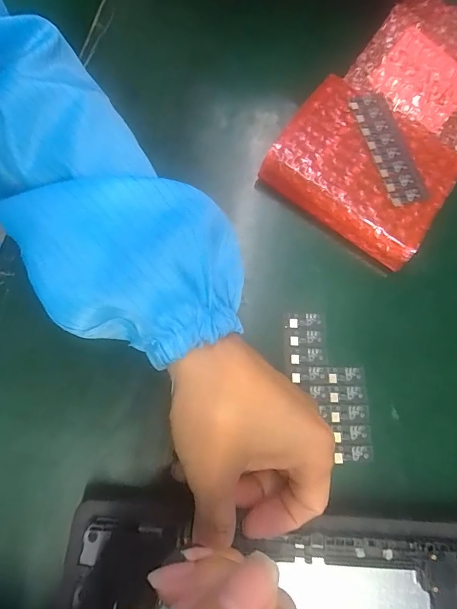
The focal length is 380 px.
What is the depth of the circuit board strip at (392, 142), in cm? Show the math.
Edge pixels: (362, 93), (412, 203)
Physical size ≈ 9.0 cm
Size in the image = √((412 − 362)² + (203 − 93)²) = 121 px
Depth = focal length × physical size ÷ size in the image = 380 × 9.0 ÷ 121 = 28.3 cm
